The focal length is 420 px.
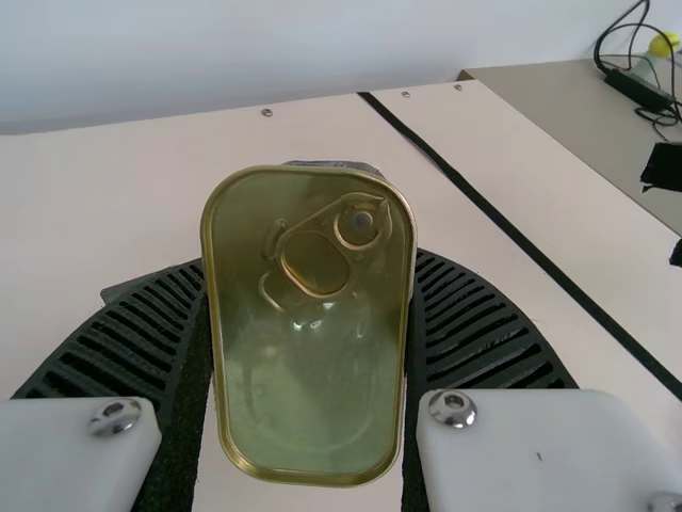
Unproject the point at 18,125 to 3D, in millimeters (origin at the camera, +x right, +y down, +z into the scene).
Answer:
(-334, -128, 426)

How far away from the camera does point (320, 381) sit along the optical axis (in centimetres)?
11.2

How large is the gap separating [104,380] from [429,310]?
7.2 cm

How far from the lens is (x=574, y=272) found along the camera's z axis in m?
0.498

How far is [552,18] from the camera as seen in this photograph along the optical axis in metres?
0.894

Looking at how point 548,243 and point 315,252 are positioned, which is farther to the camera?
point 548,243

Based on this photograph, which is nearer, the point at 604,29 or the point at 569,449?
the point at 569,449

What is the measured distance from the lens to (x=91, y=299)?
31.0 cm

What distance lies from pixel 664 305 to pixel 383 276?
0.559m

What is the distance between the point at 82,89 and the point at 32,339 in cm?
29.0

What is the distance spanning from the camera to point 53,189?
0.363 m

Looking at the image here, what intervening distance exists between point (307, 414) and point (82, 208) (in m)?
0.336

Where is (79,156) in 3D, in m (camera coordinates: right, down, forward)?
(-0.252, -0.089, 0.396)

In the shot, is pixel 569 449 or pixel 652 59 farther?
pixel 652 59

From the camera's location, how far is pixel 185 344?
9.2 cm

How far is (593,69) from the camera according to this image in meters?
1.097

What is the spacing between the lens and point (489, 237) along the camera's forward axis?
0.496m

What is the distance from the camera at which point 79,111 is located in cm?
45.3

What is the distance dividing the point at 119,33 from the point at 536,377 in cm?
50.1

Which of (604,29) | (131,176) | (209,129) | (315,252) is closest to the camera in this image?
(315,252)

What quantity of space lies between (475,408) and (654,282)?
0.603 m

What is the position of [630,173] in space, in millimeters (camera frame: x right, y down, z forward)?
(527, -138, 749)

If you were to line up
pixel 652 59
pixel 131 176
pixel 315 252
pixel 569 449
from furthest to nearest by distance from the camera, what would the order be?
pixel 652 59, pixel 131 176, pixel 315 252, pixel 569 449
